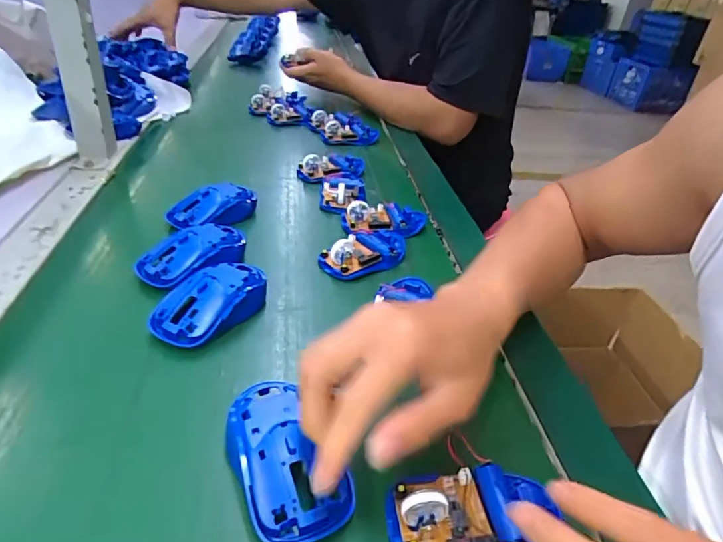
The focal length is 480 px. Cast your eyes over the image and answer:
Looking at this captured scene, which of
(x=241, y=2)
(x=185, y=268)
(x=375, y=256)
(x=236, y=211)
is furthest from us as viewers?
(x=241, y=2)

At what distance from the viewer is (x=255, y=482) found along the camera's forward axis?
270mm

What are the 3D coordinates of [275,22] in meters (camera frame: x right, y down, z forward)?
(-0.252, -0.725, 1.371)

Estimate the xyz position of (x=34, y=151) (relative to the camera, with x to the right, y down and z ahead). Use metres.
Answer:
(-0.447, -0.164, 0.652)

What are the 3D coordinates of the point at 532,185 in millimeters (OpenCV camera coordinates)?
(832, -416, 2319)

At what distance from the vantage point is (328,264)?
0.472 m

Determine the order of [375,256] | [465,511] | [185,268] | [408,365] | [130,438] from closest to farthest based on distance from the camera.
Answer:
[408,365] < [465,511] < [130,438] < [185,268] < [375,256]

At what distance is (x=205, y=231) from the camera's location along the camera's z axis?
458 millimetres

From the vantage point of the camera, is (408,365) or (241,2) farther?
(241,2)

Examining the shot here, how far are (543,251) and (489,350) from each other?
0.390 feet

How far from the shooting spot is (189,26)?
1.014 metres

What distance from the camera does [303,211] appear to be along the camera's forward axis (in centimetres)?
57.9

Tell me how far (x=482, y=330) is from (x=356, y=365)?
0.089m

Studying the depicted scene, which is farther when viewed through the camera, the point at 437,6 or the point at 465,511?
the point at 437,6

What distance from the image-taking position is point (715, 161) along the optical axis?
12.36 inches

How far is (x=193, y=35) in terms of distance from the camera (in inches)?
41.97

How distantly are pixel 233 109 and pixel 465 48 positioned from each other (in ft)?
1.472

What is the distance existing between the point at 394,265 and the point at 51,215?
37.3 cm

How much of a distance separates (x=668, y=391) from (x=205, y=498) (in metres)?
1.010

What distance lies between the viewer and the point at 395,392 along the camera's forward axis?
244mm

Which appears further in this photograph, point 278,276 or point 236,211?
point 236,211

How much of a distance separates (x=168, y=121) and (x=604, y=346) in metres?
1.013

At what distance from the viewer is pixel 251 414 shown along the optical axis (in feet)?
0.976
